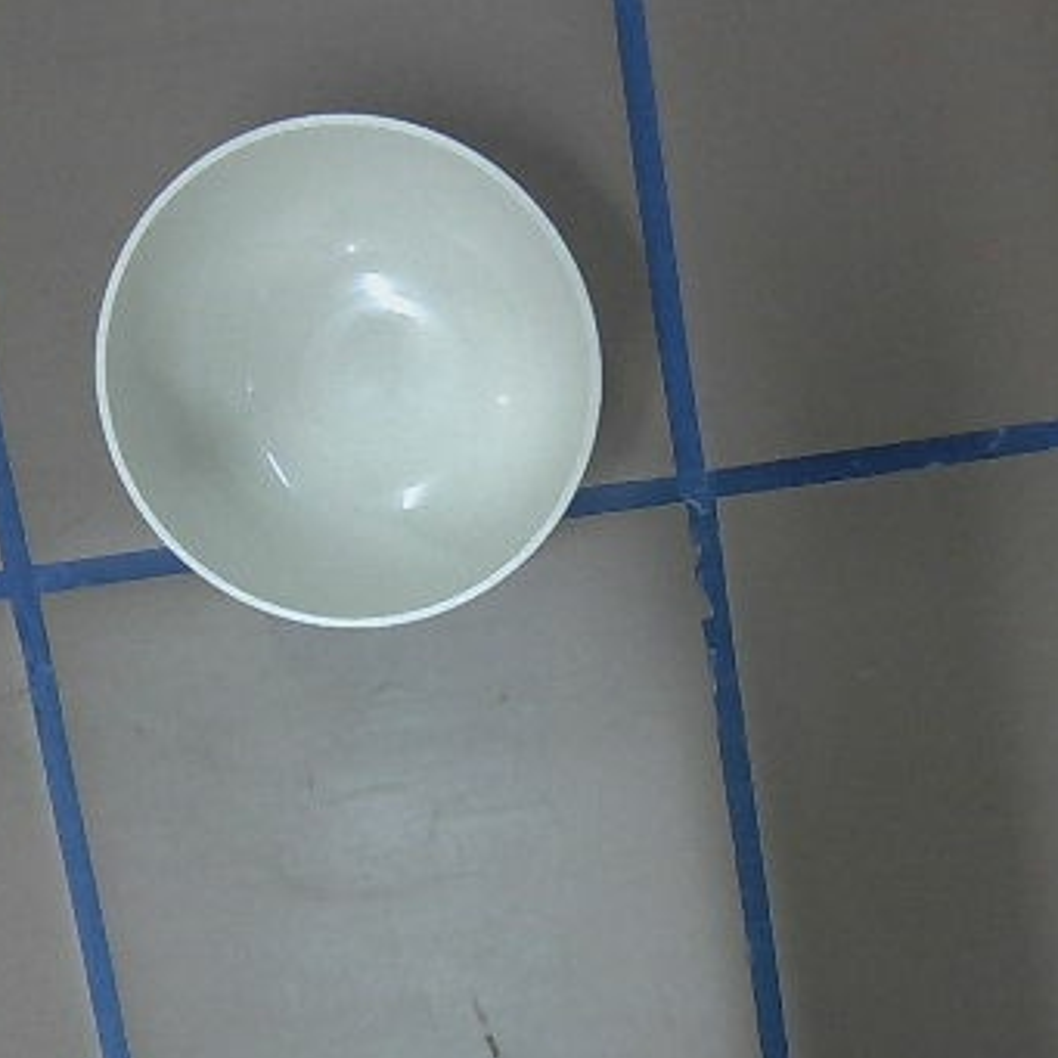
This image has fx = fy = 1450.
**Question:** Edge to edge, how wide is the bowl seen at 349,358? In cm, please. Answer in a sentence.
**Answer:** For the bowl seen at 349,358, the width is 15.3 cm.

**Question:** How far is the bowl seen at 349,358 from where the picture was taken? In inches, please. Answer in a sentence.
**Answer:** In camera coordinates, the bowl seen at 349,358 has a depth of 19.6 in.

